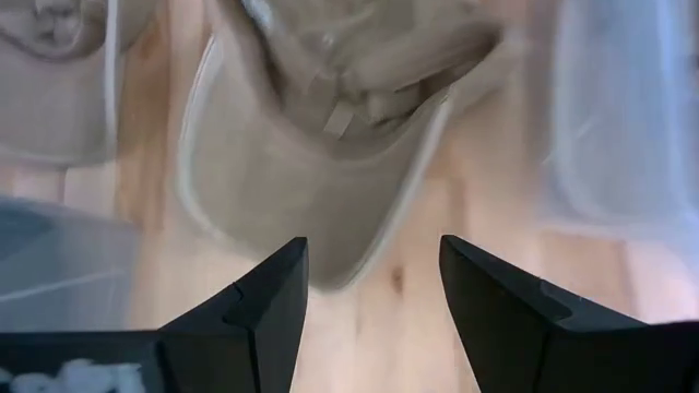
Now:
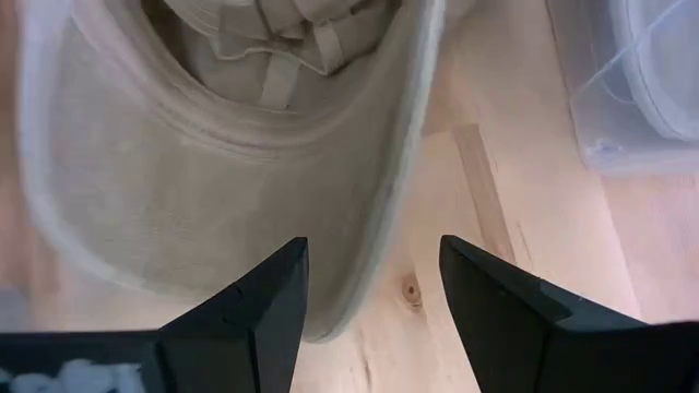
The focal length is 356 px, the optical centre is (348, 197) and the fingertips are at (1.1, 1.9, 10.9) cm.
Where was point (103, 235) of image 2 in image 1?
[209, 200]
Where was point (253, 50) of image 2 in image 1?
[326, 101]
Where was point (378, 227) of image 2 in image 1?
[387, 230]
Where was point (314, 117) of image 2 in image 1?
[357, 151]
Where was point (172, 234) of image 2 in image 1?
[249, 210]
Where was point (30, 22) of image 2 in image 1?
[202, 64]
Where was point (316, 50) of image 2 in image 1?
[367, 109]
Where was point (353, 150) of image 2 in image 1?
[380, 179]
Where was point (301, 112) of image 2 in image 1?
[349, 144]
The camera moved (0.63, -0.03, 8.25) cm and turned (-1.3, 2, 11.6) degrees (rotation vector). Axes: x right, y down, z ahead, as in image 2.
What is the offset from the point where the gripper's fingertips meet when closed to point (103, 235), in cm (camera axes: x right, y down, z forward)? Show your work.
Match in image 1: (209, 200)
Lens distortion: small
Without the rotation = (209, 200) rotated by (1.3, -2, -11.6) degrees = (197, 221)
Parallax in x = 197 - 103 = 94 px
Pixels from centre = 197 - 348 = -151 px
Depth = (focal length * move right - pixels from centre * move ahead) / parallax = (356 * 0.63 - (-151) * 8.25) / 94 = (224.28 - (-1245.75)) / 94 = 1470.03 / 94 = 15.6 cm
Right of the camera: about -10.9 cm
Down from the camera: about 1.7 cm
Offset = (right, down, depth) - fingertips = (-10.9, 1.7, 15.6) - (1.1, 1.9, 10.9) = (-12.0, -0.2, 4.7) cm
If I closed now, would that point be between the fingertips? no
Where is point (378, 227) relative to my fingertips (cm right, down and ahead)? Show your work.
Match in image 1: (387, 230)
Lens distortion: small, but the parallax is too slight for a reliable depth
Estimated depth: about 11.2 cm
Right of the camera = (x - centre x) * depth / focal length = (378 - 348) * 11.2 / 356 = 0.9 cm
Down from the camera = (y - centre y) * depth / focal length = (227 - 197) * 11.2 / 356 = 0.9 cm
Offset = (right, down, depth) - fingertips = (0.9, 0.9, 11.2) - (1.1, 1.9, 10.9) = (-0.2, -1.0, 0.3) cm
If I closed now, would that point be between the fingertips? maybe
